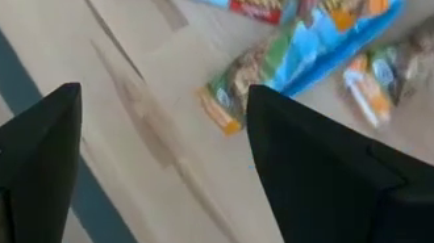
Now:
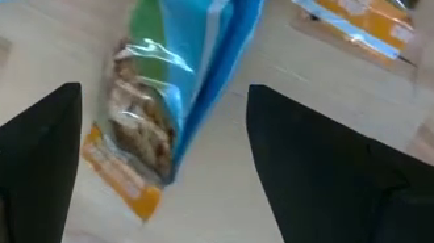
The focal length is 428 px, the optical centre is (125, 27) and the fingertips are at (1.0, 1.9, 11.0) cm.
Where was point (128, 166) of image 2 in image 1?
[224, 111]
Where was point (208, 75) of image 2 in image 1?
[286, 89]
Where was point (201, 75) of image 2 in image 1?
[285, 86]
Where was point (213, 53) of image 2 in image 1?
[293, 80]
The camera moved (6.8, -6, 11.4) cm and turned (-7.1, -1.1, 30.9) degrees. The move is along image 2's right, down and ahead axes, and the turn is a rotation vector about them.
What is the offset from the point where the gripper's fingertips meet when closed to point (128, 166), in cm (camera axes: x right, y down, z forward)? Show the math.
Match in image 1: (224, 111)
Lens distortion: small
Without the rotation = (224, 111) rotated by (7.1, 1.1, -30.9) degrees = (247, -5)
Disparity in y = -5 − 166 = -171 px
Pixels from centre = -5 − 27 = -32 px
Depth = (focal length × move down − pixels from centre × move ahead) ÷ disparity = (428 × (-6) − (-32) × 11.4) ÷ (-171) = (-2568 − (-364.8)) ÷ (-171) = -2203.2 ÷ (-171) = 12.9 cm
Right of the camera = (x − centre x) × depth ÷ focal length = (128 − 125) × 12.9 ÷ 428 = 0.1 cm
Down from the camera = (y − centre y) × depth ÷ focal length = (166 − 27) × 12.9 ÷ 428 = 4.2 cm
Offset = (right, down, depth) − fingertips = (0.1, 4.2, 12.9) − (1.0, 1.9, 11.0) = (-0.9, 2.3, 1.9) cm
Between the fingers? no
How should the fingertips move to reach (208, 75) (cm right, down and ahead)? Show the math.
Match in image 1: (286, 89)
Lens distortion: small
Without the rotation = (286, 89) rotated by (7.1, 1.1, -30.9) degrees = (291, -56)
Disparity in y = -56 − 75 = -131 px
Pixels from centre = -56 − 27 = -83 px
Depth = (focal length × move down − pixels from centre × move ahead) ÷ disparity = (428 × (-6) − (-83) × 11.4) ÷ (-131) = (-2568 − (-946.2)) ÷ (-131) = -1621.8 ÷ (-131) = 12.4 cm
Right of the camera = (x − centre x) × depth ÷ focal length = (208 − 125) × 12.4 ÷ 428 = 2.4 cm
Down from the camera = (y − centre y) × depth ÷ focal length = (75 − 27) × 12.4 ÷ 428 = 1.4 cm
Offset = (right, down, depth) − fingertips = (2.4, 1.4, 12.4) − (1.0, 1.9, 11.0) = (1.4, -0.5, 1.4) cm
Between the fingers? no
